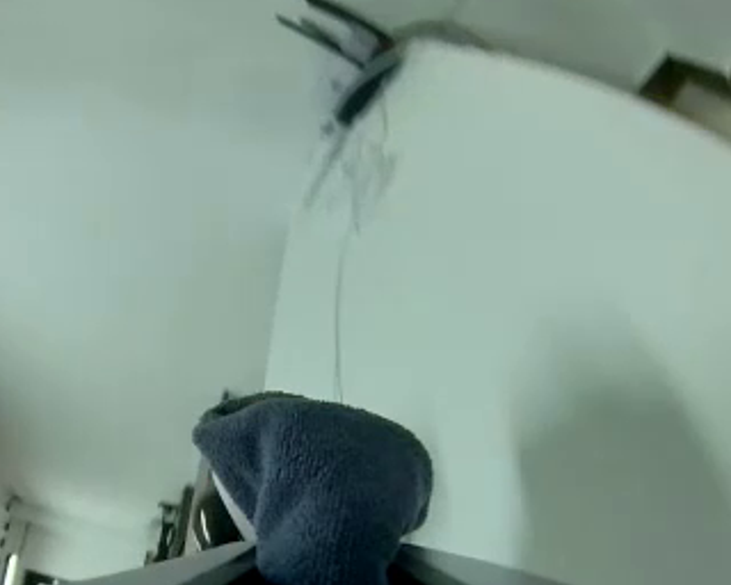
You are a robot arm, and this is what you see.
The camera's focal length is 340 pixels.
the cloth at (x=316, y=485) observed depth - 7.8 cm
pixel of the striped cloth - no striped cloth visible
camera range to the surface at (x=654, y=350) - 9.1 cm
